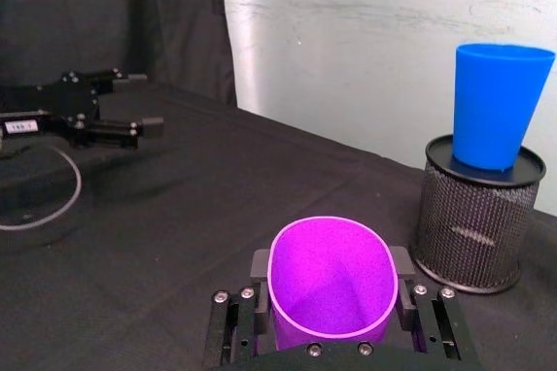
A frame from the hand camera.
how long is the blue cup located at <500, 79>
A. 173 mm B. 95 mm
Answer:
B.
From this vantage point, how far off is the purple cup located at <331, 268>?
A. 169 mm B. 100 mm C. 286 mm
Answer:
A.
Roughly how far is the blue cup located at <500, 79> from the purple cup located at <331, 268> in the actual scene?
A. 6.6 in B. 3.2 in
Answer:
A.
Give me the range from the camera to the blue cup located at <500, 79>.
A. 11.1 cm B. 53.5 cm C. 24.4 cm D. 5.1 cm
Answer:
C.
